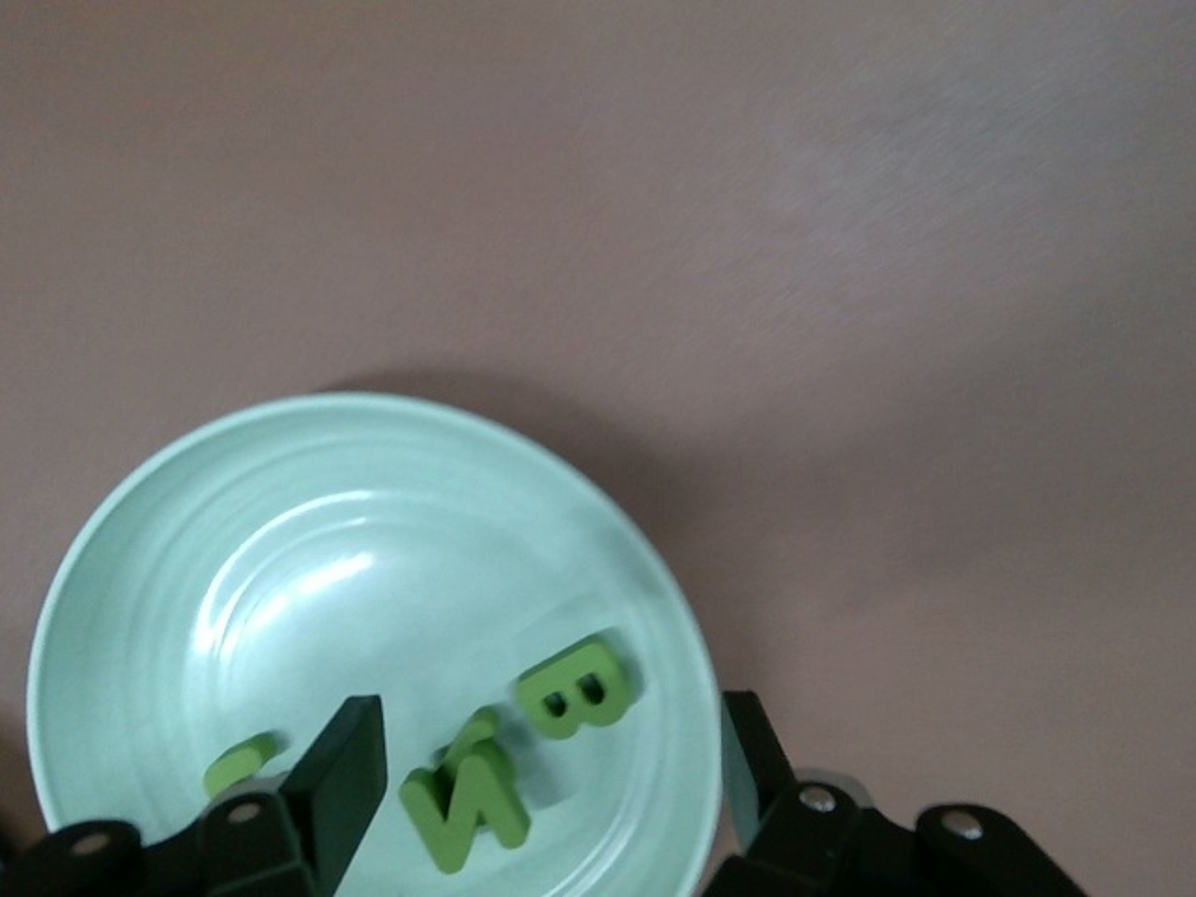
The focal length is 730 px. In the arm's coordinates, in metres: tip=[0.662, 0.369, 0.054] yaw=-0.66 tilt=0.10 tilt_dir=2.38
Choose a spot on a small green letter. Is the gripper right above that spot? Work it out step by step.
Small green letter: pixel (580, 686)
Spot straight below the gripper: (579, 641)
Error right in the image ≈ 0.000 m
Error up in the image ≈ -0.014 m
Image right, in the arm's axes = (cos(yaw), sin(yaw)) = (cos(-0.66), sin(-0.66)) = (0.790, -0.613)
Image up, in the arm's axes = (-sin(yaw), cos(yaw)) = (0.613, 0.790)
Move = error right * image right + error up * image up = 0.000 * (0.790, -0.613) + (-0.014) * (0.613, 0.790) = (-0.009, -0.011) m
Target = tip + move = (0.662, 0.369) + (-0.009, -0.011) = (0.653, 0.358) m
Length of the move = sqrt((-0.009)^2 + (-0.011)^2) = 0.014 m
Lined up (within 0.02 m)? 0.014 < 0.02, so yes
